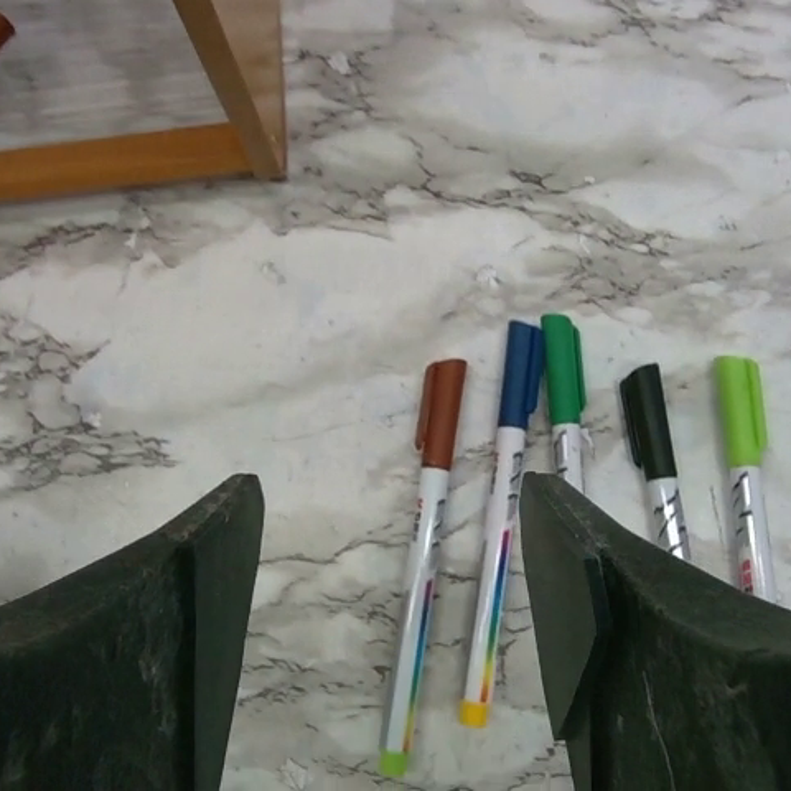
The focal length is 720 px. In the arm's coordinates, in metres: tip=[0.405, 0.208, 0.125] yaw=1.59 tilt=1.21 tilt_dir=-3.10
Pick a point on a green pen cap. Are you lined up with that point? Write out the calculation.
Green pen cap: pixel (737, 369)
Where the gripper would land if it went straight down: (421, 550)
Gap right in the picture ~ 0.115 m
Gap up in the picture ~ 0.061 m
Picture right, in the arm's axes = (cos(yaw), sin(yaw)) = (cos(1.59), sin(1.59)) = (-0.019, 1.000)
Picture up, in the arm's axes = (-sin(yaw), cos(yaw)) = (-1.000, -0.019)
Move = gap right * picture right + gap up * picture up = 0.115 * (-0.019, 1.000) + 0.061 * (-1.000, -0.019) = (-0.063, 0.114) m
Target = tip + move = (0.405, 0.208) + (-0.063, 0.114) = (0.342, 0.322) m
Distance to move = sqrt((-0.063)**2 + 0.114**2) = 0.130 m
Lined up (within 0.02 m)? 0.130 >= 0.02, so no
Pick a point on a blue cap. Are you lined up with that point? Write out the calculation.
Blue cap: pixel (524, 336)
Where the gripper would land if it went straight down: (421, 550)
Gap right in the picture ~ 0.039 m
Gap up in the picture ~ 0.075 m
Picture right, in the arm's axes = (cos(yaw), sin(yaw)) = (cos(1.59), sin(1.59)) = (-0.019, 1.000)
Picture up, in the arm's axes = (-sin(yaw), cos(yaw)) = (-1.000, -0.019)
Move = gap right * picture right + gap up * picture up = 0.039 * (-0.019, 1.000) + 0.075 * (-1.000, -0.019) = (-0.076, 0.038) m
Target = tip + move = (0.405, 0.208) + (-0.076, 0.038) = (0.329, 0.246) m
Distance to move = sqrt((-0.076)**2 + 0.038**2) = 0.085 m
Lined up (within 0.02 m)? 0.085 >= 0.02, so no
